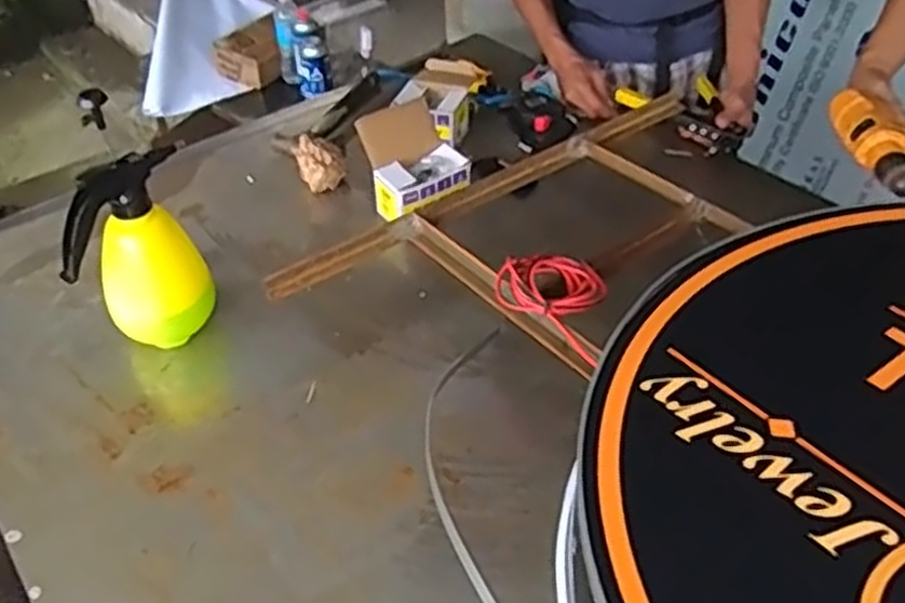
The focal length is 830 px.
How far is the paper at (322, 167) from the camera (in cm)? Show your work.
Opposite edges: (318, 137), (318, 195)
True size ≈ 9.7 cm
Size in the image = 195 - 137 = 58 px
Distance = focal length × true size / size in the image = 830 × 9.7 / 58 = 138.8 cm
